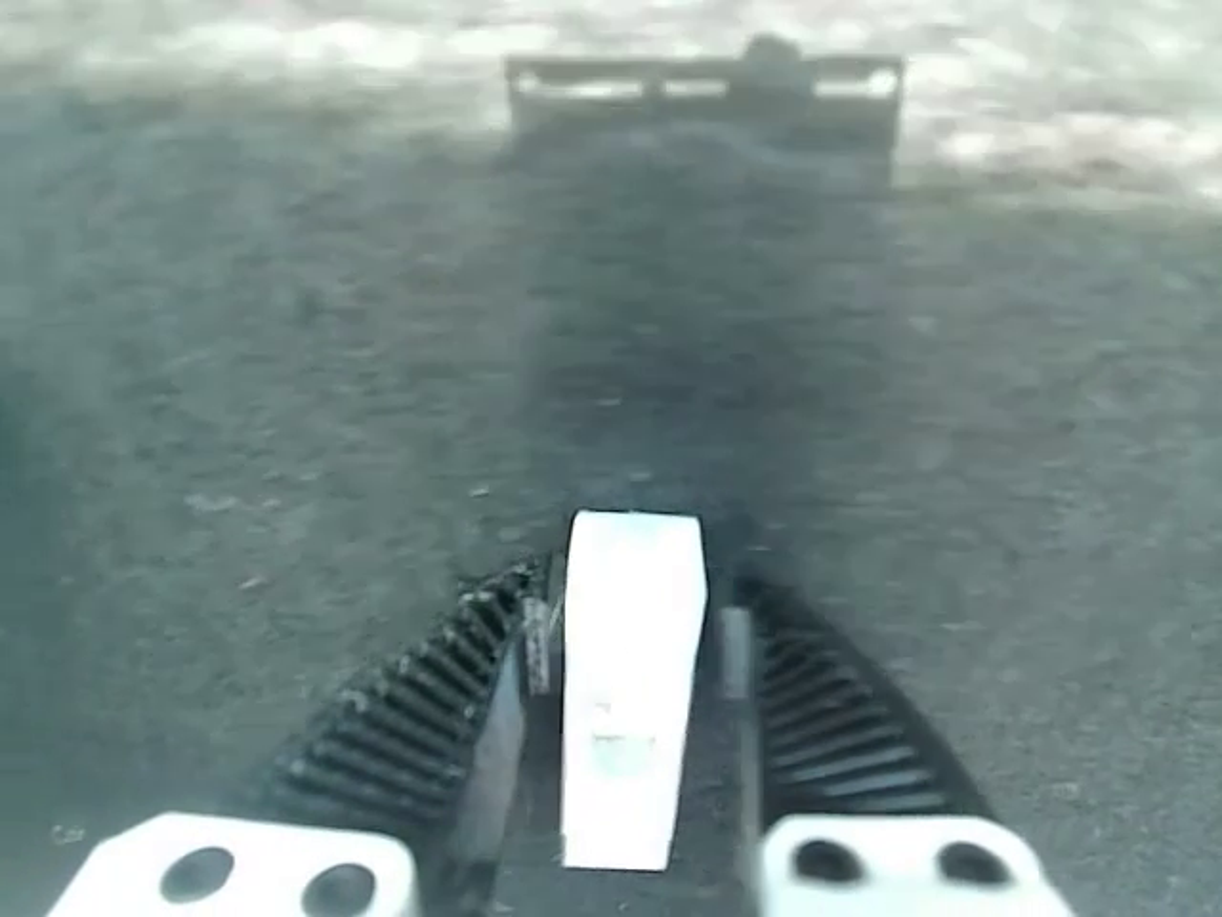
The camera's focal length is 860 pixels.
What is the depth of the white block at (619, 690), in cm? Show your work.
Physical size ≈ 1.7 cm
Endpoints: (563, 688), (691, 694)
Size in the image = √((691 - 563)² + (694 - 688)²) = 128 px
Depth = focal length · physical size / size in the image = 860 · 1.7 / 128 = 11.4 cm
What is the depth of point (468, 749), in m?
0.10
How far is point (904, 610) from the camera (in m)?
0.12
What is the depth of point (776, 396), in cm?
10.3
